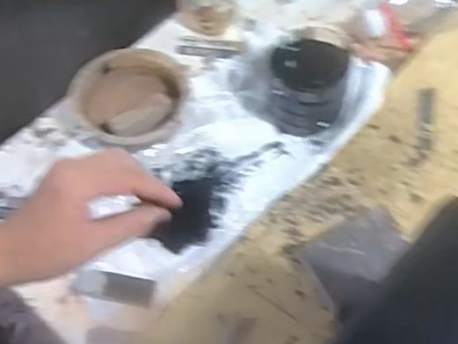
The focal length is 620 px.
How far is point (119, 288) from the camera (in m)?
0.60
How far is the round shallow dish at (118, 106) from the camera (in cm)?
70.1
